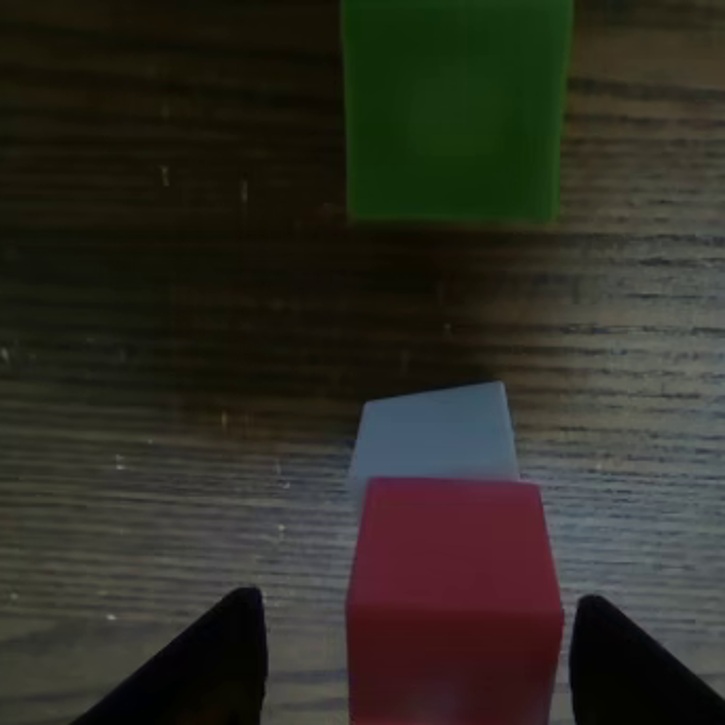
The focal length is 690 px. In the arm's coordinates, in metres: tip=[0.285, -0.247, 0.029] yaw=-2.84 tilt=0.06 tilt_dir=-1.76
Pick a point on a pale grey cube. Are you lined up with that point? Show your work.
Pale grey cube: pixel (430, 438)
Going straight down, the gripper lands at: (411, 635)
Error right in the image ≈ 0.002 m
Error up in the image ≈ 0.017 m
Image right, in the arm's axes = (cos(yaw), sin(yaw)) = (cos(-2.84), sin(-2.84)) = (-0.955, -0.297)
Image up, in the arm's axes = (-sin(yaw), cos(yaw)) = (0.297, -0.955)
Move = error right * image right + error up * image up = 0.002 * (-0.955, -0.297) + 0.017 * (0.297, -0.955) = (0.003, -0.017) m
New position = tip + move = (0.285, -0.247) + (0.003, -0.017) = (0.288, -0.264) m
Length of the move = sqrt(0.003^2 + (-0.017)^2) = 0.017 m
Lined up (within 0.02 m)? 0.017 < 0.02, so yes
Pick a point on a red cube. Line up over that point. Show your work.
Red cube: pixel (453, 614)
Going straight down, the gripper lands at: (411, 635)
Error right in the image ≈ 0.006 m
Error up in the image ≈ 0.015 m
Image right, in the arm's axes = (cos(yaw), sin(yaw)) = (cos(-2.84), sin(-2.84)) = (-0.955, -0.297)
Image up, in the arm's axes = (-sin(yaw), cos(yaw)) = (0.297, -0.955)
Move = error right * image right + error up * image up = 0.006 * (-0.955, -0.297) + 0.015 * (0.297, -0.955) = (-0.001, -0.016) m
New position = tip + move = (0.285, -0.247) + (-0.001, -0.016) = (0.284, -0.263) m
Length of the move = sqrt((-0.001)^2 + (-0.016)^2) = 0.016 m
Already lined up (within 0.02 m)? 0.016 < 0.02, so yes
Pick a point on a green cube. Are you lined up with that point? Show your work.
Green cube: pixel (453, 106)
Going straight down, the gripper lands at: (411, 635)
Error right in the image ≈ 0.006 m
Error up in the image ≈ 0.068 m
Image right, in the arm's axes = (cos(yaw), sin(yaw)) = (cos(-2.84), sin(-2.84)) = (-0.955, -0.297)
Image up, in the arm's axes = (-sin(yaw), cos(yaw)) = (0.297, -0.955)
Move = error right * image right + error up * image up = 0.006 * (-0.955, -0.297) + 0.068 * (0.297, -0.955) = (0.014, -0.067) m
New position = tip + move = (0.285, -0.247) + (0.014, -0.067) = (0.299, -0.314) m
Length of the move = sqrt(0.014^2 + (-0.067)^2) = 0.068 m
Lined up (within 0.02 m)? 0.068 >= 0.02, so no
